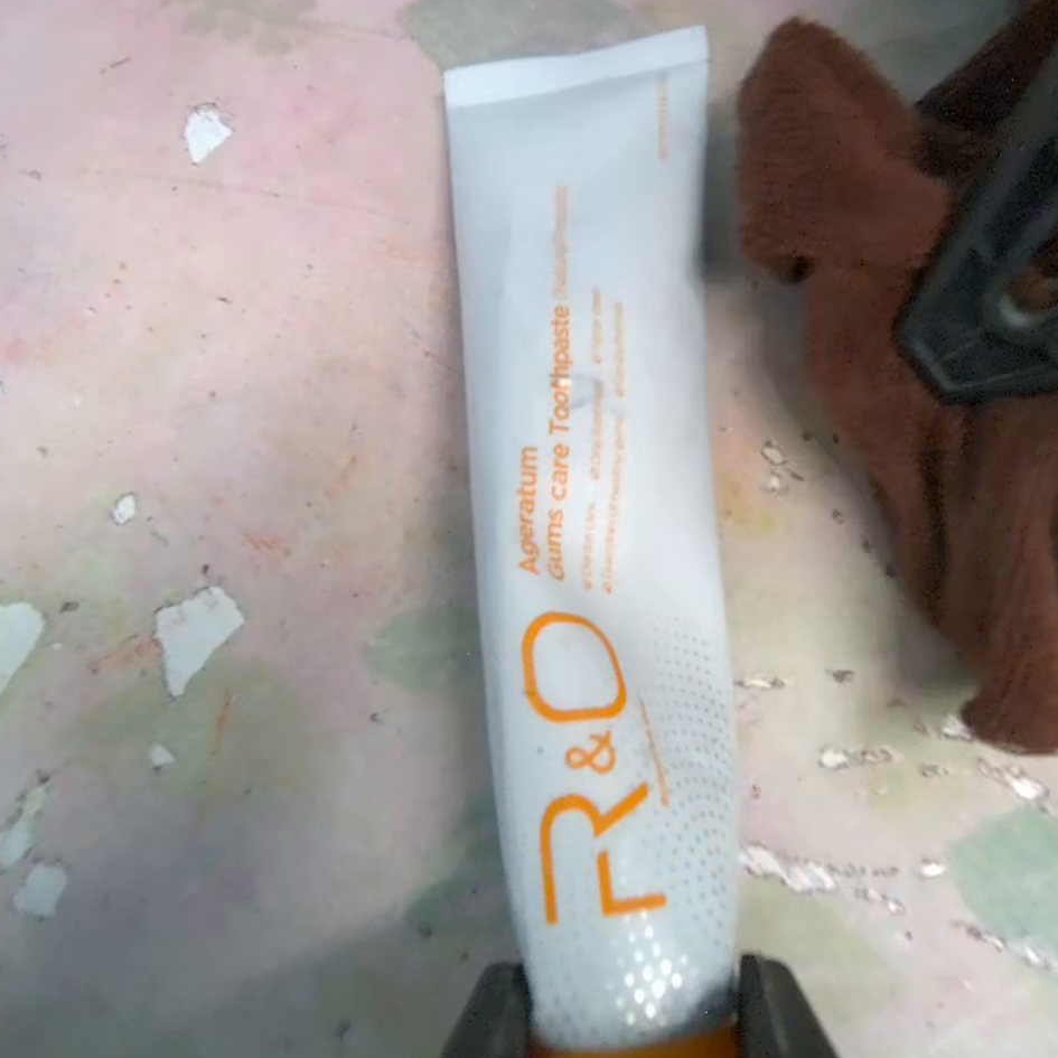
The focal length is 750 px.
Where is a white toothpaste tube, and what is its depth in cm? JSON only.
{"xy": [576, 132], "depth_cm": 12.6}
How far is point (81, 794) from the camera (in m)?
0.12
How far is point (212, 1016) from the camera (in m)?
0.11
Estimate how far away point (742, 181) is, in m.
0.12
